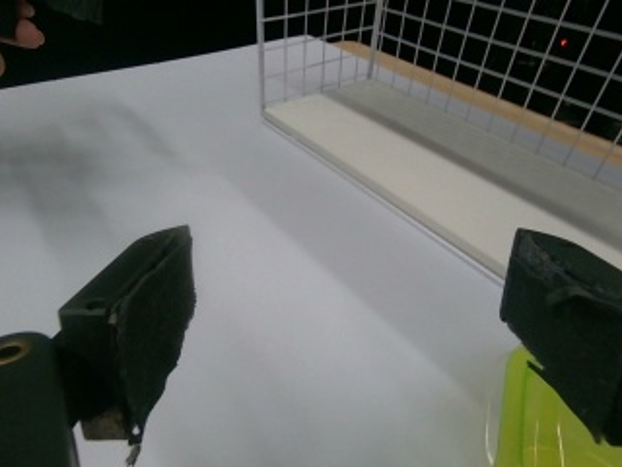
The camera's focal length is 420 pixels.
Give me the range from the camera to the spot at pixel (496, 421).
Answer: 20.8 centimeters
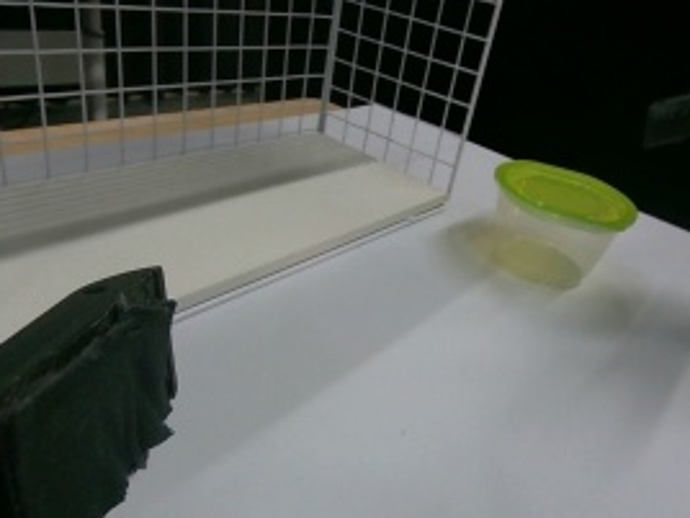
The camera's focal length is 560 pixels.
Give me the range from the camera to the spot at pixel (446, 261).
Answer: 40.3 centimeters
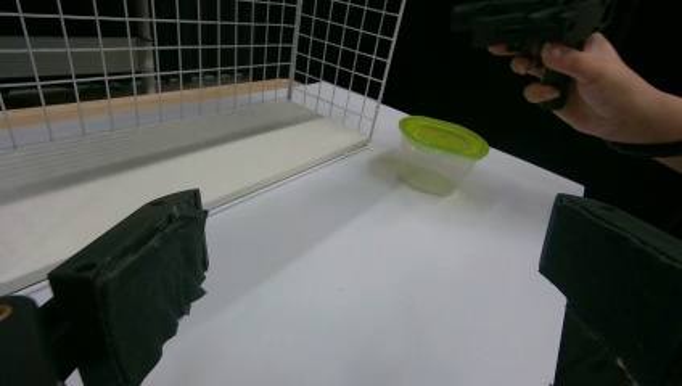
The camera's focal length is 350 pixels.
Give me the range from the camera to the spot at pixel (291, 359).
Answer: 19.8 centimeters
